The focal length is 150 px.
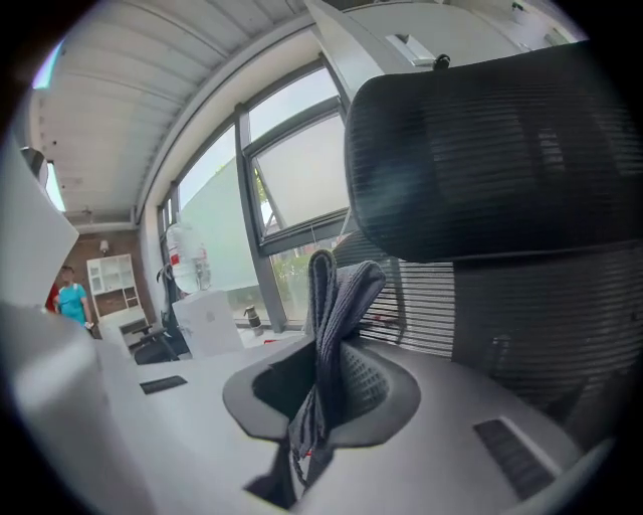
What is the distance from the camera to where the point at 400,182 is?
0.071m

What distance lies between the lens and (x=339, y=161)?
3.111 feet

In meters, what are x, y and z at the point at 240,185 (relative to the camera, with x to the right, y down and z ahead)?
(-0.683, -0.602, 1.075)

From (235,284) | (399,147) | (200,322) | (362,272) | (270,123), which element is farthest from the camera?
(235,284)

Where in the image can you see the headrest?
(482, 152)

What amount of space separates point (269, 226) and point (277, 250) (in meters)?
0.245

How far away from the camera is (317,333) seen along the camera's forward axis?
9.6cm

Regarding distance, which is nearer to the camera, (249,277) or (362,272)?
(362,272)

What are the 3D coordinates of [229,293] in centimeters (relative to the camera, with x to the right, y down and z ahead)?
(-102.3, 36.0, 146.5)

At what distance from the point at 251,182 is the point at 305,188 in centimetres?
46.5

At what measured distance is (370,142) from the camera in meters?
0.070

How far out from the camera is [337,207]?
1.021m

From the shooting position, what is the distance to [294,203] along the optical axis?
1.110 metres

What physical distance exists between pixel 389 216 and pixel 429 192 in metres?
0.025

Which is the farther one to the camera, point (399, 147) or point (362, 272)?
point (362, 272)

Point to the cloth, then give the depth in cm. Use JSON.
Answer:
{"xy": [341, 297], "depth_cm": 9.6}

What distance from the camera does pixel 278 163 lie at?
108.0 cm

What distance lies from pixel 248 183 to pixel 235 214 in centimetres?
32.9

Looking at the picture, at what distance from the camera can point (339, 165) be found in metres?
0.954
